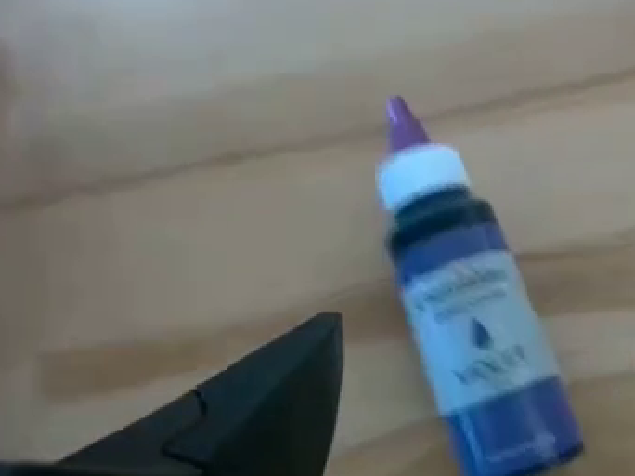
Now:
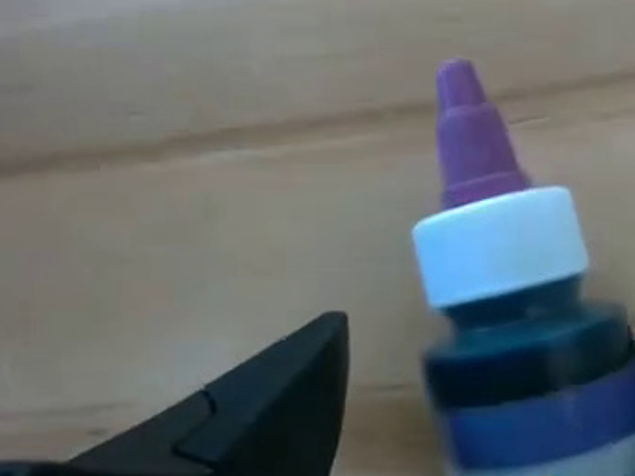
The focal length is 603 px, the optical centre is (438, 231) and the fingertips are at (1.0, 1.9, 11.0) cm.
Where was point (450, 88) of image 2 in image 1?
[393, 108]
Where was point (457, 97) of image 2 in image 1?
[397, 112]
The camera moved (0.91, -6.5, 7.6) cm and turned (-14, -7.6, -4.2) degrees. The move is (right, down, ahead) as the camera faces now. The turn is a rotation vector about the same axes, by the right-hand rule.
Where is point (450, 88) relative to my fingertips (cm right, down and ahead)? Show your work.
Same point in image 1: (393, 108)
Lens distortion: small
Without the rotation = (393, 108) rotated by (14, 7.6, 4.2) degrees = (489, -57)
Disparity in y = -57 - 88 = -145 px
Pixels from centre = -57 - 231 = -288 px
Depth = (focal length * move down - pixels from centre * move ahead) / disparity = (603 * (-6.5) - (-288) * 7.6) / (-145) = (-3919.5 - (-2188.8)) / (-145) = -1730.7 / (-145) = 11.9 cm
Right of the camera = (x - centre x) * depth / focal length = (450 - 438) * 11.9 / 603 = 0.2 cm
Down from the camera = (y - centre y) * depth / focal length = (88 - 231) * 11.9 / 603 = -2.8 cm
From the fingertips = (right, down, depth) - fingertips = (0.2, -2.8, 11.9) - (1.0, 1.9, 11.0) = (-0.8, -4.7, 0.9) cm
If I closed now, would that point be between the fingertips? no
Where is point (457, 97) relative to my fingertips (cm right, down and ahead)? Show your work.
Same point in image 1: (397, 112)
Lens distortion: small
Without the rotation = (397, 112) rotated by (14, 7.6, 4.2) degrees = (493, -52)
Disparity in y = -52 - 97 = -149 px
Pixels from centre = -52 - 231 = -283 px
Depth = (focal length * move down - pixels from centre * move ahead) / disparity = (603 * (-6.5) - (-283) * 7.6) / (-149) = (-3919.5 - (-2150.8)) / (-149) = -1768.7 / (-149) = 11.9 cm
Right of the camera = (x - centre x) * depth / focal length = (457 - 438) * 11.9 / 603 = 0.4 cm
Down from the camera = (y - centre y) * depth / focal length = (97 - 231) * 11.9 / 603 = -2.6 cm
From the fingertips = (right, down, depth) - fingertips = (0.4, -2.6, 11.9) - (1.0, 1.9, 11.0) = (-0.6, -4.5, 0.9) cm
If I closed now, would that point be between the fingertips? no
